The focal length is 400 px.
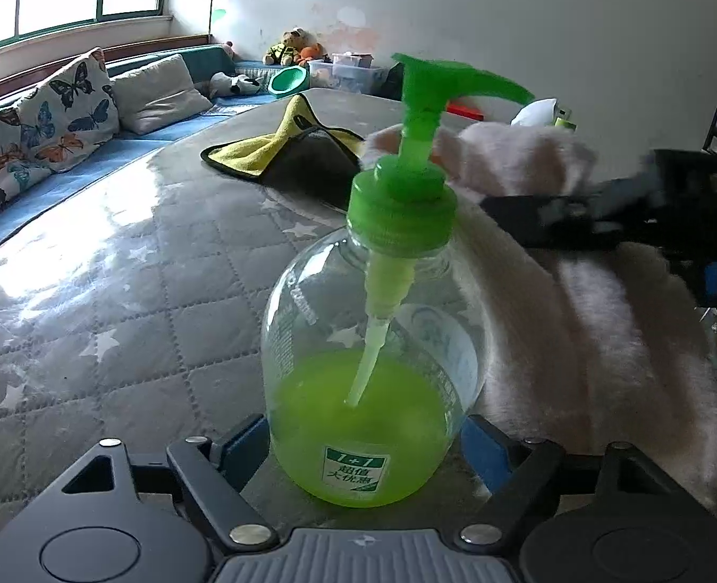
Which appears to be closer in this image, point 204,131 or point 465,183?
point 465,183

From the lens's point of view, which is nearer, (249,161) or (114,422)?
(114,422)

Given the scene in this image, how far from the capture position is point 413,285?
0.099 m

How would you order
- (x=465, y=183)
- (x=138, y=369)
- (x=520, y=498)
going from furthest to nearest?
1. (x=138, y=369)
2. (x=465, y=183)
3. (x=520, y=498)

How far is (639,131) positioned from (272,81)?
2.371m

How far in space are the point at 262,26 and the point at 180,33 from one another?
30.48 inches

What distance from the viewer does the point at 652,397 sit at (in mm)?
94

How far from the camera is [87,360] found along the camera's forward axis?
19.4 cm

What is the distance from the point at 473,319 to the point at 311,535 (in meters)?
0.076

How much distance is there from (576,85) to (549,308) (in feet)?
8.549

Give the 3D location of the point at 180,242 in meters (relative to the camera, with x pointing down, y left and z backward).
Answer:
(-0.042, 0.146, -0.302)

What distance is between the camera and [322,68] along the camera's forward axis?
2.190m

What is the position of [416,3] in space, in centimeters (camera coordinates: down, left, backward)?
(-183.5, -35.2, -200.1)

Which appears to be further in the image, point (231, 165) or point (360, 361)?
point (231, 165)

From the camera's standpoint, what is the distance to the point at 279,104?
76.4 centimetres

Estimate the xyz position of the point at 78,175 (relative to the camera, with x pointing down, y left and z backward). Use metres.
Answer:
(-0.465, 1.057, -1.183)

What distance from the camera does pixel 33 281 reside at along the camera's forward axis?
241mm

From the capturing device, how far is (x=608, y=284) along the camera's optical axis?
0.110 metres

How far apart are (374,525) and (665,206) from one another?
0.530 feet

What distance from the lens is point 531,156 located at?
128 mm

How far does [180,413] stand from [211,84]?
256.3cm

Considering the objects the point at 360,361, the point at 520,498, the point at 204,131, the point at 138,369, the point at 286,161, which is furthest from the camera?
the point at 204,131

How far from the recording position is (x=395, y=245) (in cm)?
9.0
